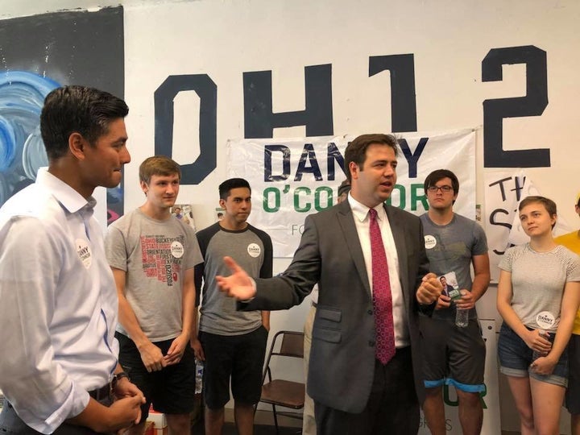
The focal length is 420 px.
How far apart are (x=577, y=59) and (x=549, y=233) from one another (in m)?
1.41

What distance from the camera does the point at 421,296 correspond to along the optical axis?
153 cm

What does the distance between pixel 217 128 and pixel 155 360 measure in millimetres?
2076

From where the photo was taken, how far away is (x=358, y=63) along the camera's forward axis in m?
3.27

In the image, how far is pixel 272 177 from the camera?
3408 mm

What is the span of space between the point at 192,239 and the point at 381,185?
3.83 ft

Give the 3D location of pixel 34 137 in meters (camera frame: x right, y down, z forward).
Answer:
(-2.33, -0.73, 3.84)

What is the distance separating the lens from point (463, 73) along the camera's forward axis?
311cm

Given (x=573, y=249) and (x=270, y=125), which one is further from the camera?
(x=270, y=125)

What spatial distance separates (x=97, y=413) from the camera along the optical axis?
1014mm

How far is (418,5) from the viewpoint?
317cm

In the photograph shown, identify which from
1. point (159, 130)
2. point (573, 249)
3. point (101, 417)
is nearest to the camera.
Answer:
point (101, 417)

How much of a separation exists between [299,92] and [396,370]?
7.90 feet

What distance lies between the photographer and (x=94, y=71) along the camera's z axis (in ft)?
12.2

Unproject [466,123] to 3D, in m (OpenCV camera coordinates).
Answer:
(1.30, -0.69, 3.11)

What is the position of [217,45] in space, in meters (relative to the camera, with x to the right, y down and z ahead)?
(-0.60, -1.43, 3.51)

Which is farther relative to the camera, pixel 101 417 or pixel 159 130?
pixel 159 130

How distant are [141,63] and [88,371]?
10.5 feet

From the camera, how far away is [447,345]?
8.38ft

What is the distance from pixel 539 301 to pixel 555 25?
1.99 m

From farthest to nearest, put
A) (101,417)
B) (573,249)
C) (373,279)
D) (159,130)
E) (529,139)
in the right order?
(159,130)
(529,139)
(573,249)
(373,279)
(101,417)

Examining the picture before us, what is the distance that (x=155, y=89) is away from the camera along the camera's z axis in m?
3.63

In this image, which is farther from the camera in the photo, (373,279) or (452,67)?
(452,67)
